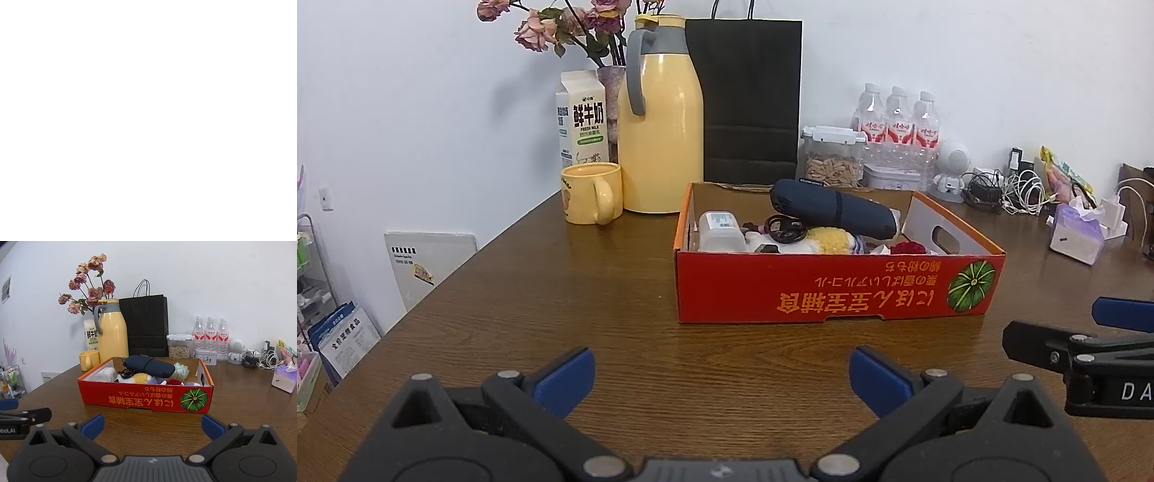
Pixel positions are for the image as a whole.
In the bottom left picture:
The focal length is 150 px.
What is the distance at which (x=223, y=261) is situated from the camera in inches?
23.69

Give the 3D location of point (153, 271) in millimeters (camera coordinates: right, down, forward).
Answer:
(26, -503, 727)

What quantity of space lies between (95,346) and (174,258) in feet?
2.143

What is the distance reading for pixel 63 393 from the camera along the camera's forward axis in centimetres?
43.2

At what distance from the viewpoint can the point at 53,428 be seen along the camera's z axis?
10.12 inches

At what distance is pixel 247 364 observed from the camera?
0.647 meters

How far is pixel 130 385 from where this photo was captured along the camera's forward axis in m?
0.320

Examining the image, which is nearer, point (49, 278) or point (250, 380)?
point (250, 380)

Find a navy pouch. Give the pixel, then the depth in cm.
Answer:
[151, 366], 40.3 cm

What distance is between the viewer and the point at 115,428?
27.7cm

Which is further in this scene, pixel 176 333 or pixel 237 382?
pixel 176 333

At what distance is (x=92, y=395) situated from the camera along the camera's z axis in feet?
1.163

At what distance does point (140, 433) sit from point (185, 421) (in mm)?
99

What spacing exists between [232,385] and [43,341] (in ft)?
4.619

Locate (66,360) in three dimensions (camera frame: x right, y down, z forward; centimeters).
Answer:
(-65.6, -2.5, 106.7)

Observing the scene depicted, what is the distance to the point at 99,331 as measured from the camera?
1.985 feet

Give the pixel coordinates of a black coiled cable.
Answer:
(126,373)

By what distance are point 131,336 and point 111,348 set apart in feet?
0.499

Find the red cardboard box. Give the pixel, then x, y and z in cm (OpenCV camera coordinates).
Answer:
(133,397), at (-3.4, 8.1, 33.0)

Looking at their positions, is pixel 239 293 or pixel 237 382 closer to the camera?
pixel 237 382

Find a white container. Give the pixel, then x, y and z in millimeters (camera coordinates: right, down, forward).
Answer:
[105,374], at (-120, 35, 402)
